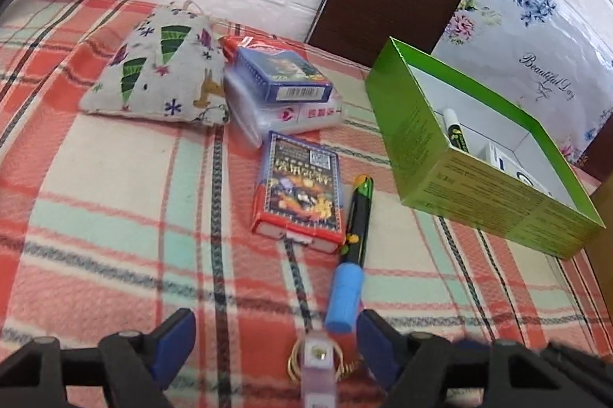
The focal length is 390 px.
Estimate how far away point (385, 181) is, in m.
0.322
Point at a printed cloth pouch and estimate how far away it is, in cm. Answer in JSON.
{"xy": [161, 72], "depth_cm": 24.5}
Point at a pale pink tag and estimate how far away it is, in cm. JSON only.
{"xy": [316, 382], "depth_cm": 17.9}
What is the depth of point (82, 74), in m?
0.271
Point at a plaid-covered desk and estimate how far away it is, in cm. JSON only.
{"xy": [27, 183], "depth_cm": 19.6}
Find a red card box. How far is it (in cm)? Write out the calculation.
Position in the image: (300, 194)
Opposite edges: (259, 184), (341, 201)
Size in the image = √((341 − 259)² + (201 − 184)²) = 84 px
Actual size ≈ 5.8 cm
Depth = focal length × actual size / size in the image = 390 × 5.8 / 84 = 26.9 cm
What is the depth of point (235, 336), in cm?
19.1
